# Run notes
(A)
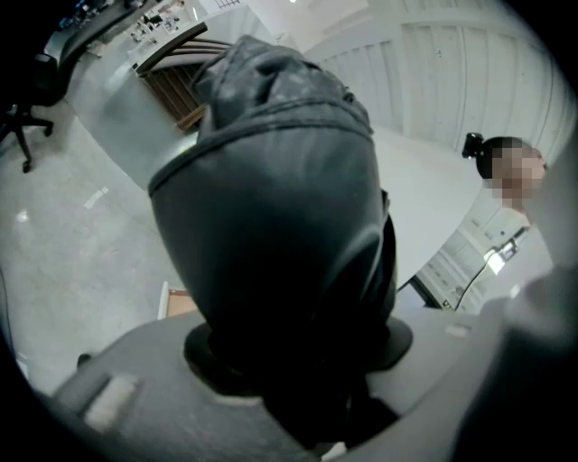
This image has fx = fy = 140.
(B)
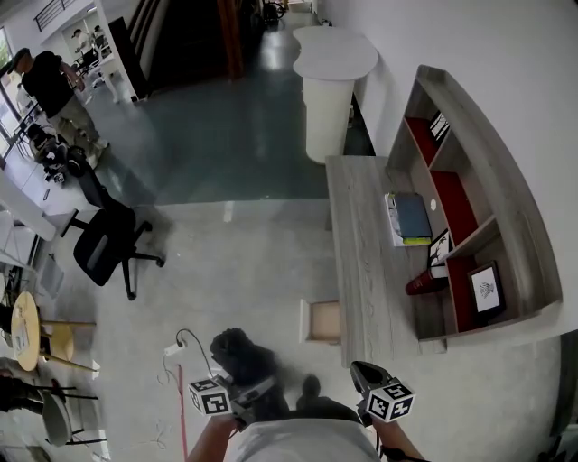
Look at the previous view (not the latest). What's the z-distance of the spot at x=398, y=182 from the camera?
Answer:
90.4cm
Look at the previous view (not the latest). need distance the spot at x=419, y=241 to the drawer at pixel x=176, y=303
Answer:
126.2cm
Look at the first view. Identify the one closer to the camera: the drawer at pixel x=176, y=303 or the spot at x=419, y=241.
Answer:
the drawer at pixel x=176, y=303
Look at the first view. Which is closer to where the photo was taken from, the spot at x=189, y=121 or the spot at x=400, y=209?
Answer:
the spot at x=400, y=209
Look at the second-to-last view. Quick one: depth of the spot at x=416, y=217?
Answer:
71.6cm
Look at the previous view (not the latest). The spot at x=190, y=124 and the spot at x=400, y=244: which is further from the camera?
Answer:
the spot at x=190, y=124
